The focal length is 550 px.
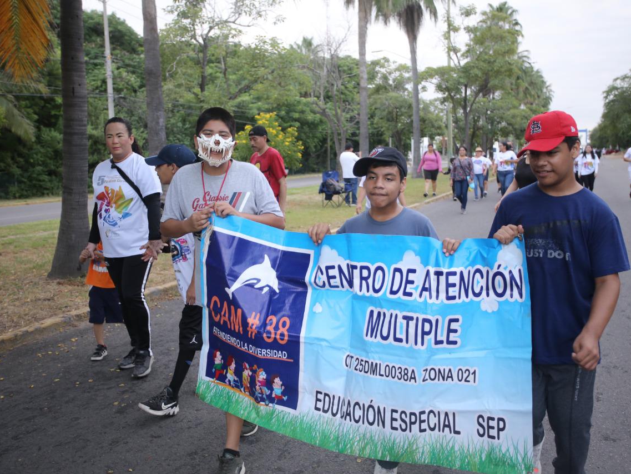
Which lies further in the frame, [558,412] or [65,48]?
[65,48]

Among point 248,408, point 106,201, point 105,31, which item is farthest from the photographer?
point 105,31

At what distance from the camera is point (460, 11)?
32.3m

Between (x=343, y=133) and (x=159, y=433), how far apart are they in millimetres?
27303

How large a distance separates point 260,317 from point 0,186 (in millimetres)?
31060

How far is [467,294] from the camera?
8.71ft

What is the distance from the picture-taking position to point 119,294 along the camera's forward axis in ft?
16.3

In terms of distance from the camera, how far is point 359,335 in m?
2.78

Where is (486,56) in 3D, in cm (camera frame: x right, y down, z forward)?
(979, -1030, 3143)

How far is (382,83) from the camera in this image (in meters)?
44.6

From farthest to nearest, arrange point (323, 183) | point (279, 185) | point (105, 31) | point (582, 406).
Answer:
1. point (105, 31)
2. point (323, 183)
3. point (279, 185)
4. point (582, 406)

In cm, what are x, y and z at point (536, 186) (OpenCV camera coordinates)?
(102, -23, 253)

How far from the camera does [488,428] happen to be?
2.51m

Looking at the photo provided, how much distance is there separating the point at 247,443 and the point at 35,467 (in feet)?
4.20

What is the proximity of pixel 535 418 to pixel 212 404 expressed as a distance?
1674 mm

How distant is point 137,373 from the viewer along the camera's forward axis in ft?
15.3

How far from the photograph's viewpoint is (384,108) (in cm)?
4432

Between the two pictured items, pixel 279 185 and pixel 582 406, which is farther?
pixel 279 185

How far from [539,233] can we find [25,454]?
3343 millimetres

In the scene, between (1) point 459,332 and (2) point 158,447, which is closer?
(1) point 459,332

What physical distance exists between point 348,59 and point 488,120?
45.3 feet

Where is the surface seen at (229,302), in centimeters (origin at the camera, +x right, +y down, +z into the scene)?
(-47, 35, 299)

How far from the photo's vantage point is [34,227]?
14816mm
